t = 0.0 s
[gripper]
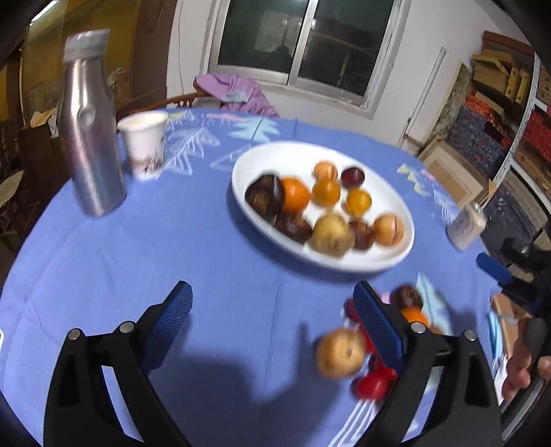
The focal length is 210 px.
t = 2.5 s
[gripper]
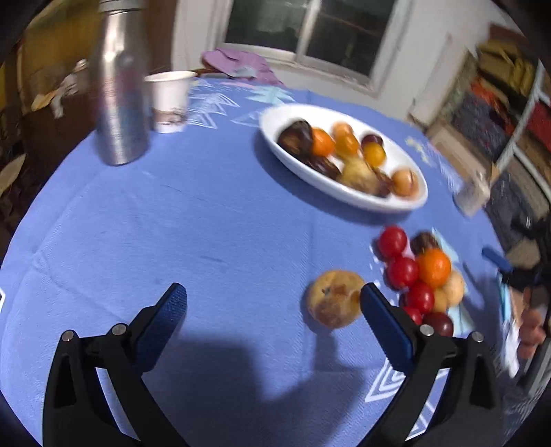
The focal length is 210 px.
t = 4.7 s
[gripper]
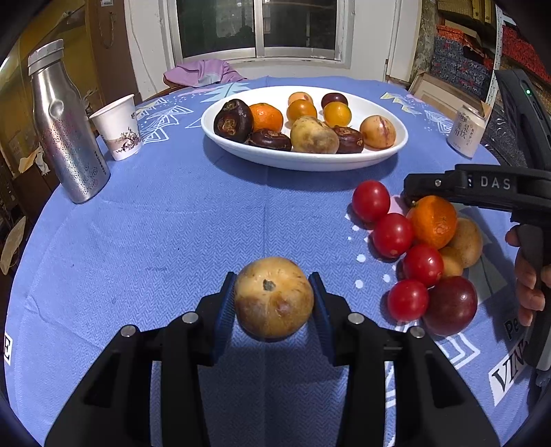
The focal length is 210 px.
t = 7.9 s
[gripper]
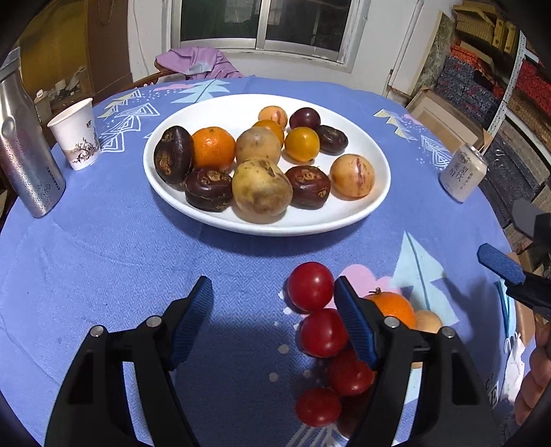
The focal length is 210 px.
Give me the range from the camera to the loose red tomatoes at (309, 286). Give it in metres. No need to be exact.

I'd say 0.12 meters.

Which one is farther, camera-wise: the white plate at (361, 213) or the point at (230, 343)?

I'd go with the white plate at (361, 213).

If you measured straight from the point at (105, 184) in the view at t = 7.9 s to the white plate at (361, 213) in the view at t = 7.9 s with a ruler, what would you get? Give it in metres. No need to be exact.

I get 0.26 meters.

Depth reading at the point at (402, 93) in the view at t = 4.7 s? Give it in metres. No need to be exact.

Roughly 0.44 meters from the viewpoint.

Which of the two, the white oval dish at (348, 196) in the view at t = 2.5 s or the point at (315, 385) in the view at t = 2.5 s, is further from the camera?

The white oval dish at (348, 196) in the view at t = 2.5 s is further away.

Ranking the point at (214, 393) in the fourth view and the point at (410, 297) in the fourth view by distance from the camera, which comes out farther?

The point at (410, 297) in the fourth view, I'd say.

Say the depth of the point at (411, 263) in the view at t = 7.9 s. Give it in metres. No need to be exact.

It's about 0.17 meters away.

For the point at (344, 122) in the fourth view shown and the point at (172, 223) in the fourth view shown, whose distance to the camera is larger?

I think the point at (344, 122) in the fourth view shown.

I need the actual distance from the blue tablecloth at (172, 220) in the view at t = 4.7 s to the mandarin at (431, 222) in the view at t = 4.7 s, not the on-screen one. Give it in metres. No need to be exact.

Looks like 0.20 meters.

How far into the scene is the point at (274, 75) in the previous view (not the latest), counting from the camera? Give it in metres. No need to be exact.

Close to 1.08 meters.

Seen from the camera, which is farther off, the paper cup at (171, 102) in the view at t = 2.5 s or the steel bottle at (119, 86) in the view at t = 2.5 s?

The paper cup is farther.

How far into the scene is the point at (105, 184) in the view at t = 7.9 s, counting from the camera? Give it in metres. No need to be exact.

0.18 meters.

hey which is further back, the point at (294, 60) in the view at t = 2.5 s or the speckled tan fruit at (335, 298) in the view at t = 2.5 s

Probably the point at (294, 60) in the view at t = 2.5 s.

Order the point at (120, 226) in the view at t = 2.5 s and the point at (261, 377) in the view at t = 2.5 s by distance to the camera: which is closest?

Looks like the point at (261, 377) in the view at t = 2.5 s.

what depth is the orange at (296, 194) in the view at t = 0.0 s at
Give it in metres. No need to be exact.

Around 0.23 meters.

